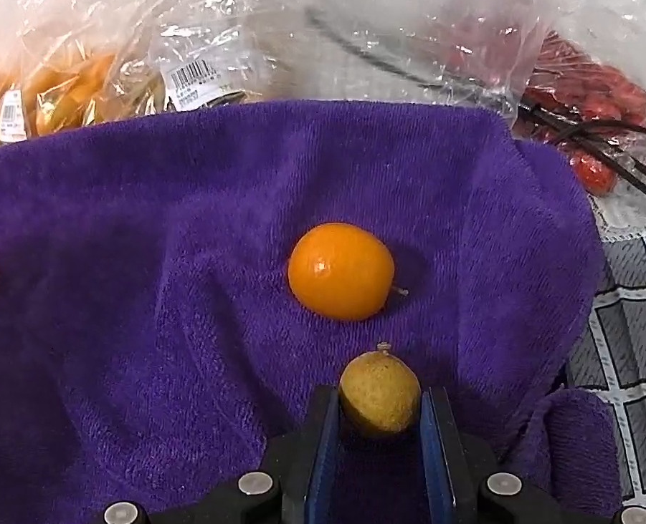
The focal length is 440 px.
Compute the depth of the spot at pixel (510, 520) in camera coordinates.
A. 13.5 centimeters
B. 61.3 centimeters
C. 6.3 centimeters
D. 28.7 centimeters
C.
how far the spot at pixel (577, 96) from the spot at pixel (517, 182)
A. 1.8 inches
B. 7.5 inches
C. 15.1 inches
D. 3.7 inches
D.
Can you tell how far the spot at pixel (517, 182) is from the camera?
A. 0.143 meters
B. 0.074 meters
A.
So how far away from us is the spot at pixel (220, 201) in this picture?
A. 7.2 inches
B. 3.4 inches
A.
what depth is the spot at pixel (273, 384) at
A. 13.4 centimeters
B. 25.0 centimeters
A.
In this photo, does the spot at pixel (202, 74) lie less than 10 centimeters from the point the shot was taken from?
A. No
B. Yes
A.
